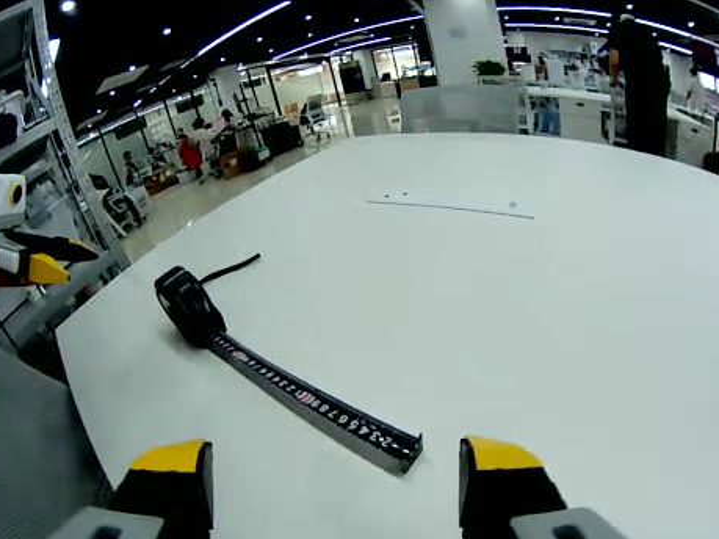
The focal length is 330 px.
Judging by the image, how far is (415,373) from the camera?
26.8 centimetres

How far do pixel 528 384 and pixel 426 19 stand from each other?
6342mm

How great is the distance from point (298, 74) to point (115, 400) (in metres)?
6.29

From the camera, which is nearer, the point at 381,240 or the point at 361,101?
the point at 381,240

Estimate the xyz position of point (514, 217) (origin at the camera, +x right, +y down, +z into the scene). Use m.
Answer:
(0.237, -0.082, 0.464)

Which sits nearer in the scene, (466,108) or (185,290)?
(185,290)

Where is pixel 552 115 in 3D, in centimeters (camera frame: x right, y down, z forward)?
(181.2, -145.5, 248.0)

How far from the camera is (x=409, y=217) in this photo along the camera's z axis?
522 millimetres

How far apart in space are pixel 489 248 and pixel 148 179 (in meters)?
6.30

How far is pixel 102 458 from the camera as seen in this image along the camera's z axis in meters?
0.22

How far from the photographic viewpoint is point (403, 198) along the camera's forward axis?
597mm

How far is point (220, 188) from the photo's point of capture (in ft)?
13.64

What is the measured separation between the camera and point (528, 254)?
378 millimetres

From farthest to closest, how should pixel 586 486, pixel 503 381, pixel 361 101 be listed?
1. pixel 361 101
2. pixel 503 381
3. pixel 586 486

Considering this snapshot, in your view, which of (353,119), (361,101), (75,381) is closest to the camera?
(75,381)

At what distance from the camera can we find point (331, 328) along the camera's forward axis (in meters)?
0.34

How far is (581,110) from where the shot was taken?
222.6 cm

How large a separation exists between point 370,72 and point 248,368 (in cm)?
627.9

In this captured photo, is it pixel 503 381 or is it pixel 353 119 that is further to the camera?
pixel 353 119

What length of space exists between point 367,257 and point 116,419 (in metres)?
0.37

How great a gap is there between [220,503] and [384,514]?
0.12 meters

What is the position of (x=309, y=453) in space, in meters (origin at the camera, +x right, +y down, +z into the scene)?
(-0.036, 0.138, 0.220)

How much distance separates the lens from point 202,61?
194.86 inches
